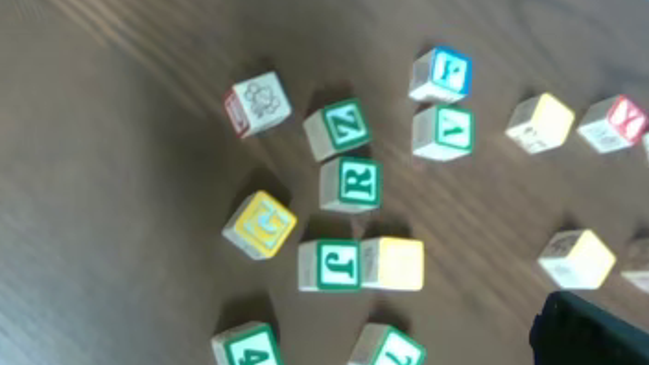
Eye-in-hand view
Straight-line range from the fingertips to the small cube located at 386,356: thirty centimetres.
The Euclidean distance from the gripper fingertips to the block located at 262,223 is twenty-seven centimetres.
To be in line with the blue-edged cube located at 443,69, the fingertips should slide fourteen centimetres right.
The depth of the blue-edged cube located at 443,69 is forty-two centimetres.
